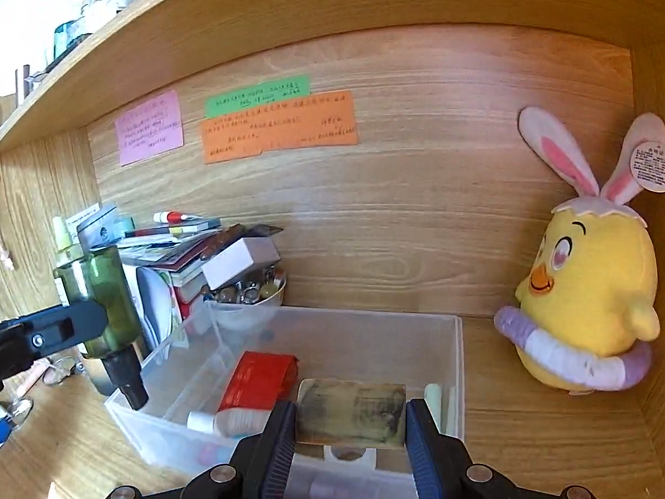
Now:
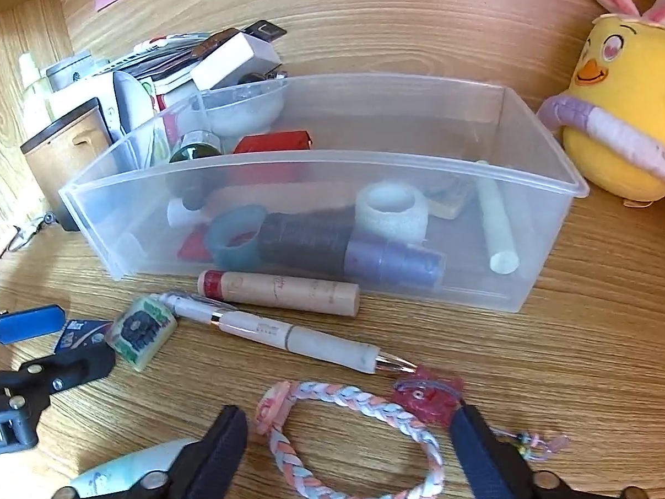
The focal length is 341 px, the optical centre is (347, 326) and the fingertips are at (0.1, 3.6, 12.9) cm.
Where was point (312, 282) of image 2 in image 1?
out of view
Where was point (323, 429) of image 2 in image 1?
out of view
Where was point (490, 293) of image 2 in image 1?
out of view
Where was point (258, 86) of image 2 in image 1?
[258, 290]
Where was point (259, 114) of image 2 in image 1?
[258, 318]
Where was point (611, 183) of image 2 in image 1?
[553, 384]
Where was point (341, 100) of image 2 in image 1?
[321, 322]
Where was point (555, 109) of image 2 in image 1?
[503, 327]
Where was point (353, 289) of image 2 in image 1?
out of view
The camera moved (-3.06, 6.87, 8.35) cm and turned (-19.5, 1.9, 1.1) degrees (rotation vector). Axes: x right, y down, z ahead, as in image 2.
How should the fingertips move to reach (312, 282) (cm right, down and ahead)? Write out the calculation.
Match in image 1: out of view, so can't triangulate
Estimated depth ≈ 15.4 cm
Right of the camera = (x - centre x) × depth / focal length = (312 - 347) × 15.4 / 341 = -1.6 cm
Down from the camera = (y - centre y) × depth / focal length = (282 - 326) × 15.4 / 341 = -2.0 cm
From the fingertips = (right, down, depth) - fingertips = (-1.6, -2.0, 15.4) - (0.1, 3.6, 12.9) = (-1.7, -5.6, 2.5) cm
Between the fingers? no
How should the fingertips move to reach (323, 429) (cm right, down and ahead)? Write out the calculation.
Match in image 1: out of view, so can't triangulate
Estimated depth ≈ 12.6 cm
Right of the camera ≈ -0.9 cm
Down from the camera ≈ 4.0 cm
From the fingertips = (right, down, depth) - fingertips = (-0.9, 4.0, 12.6) - (0.1, 3.6, 12.9) = (-1.0, 0.4, -0.3) cm
Between the fingers? yes
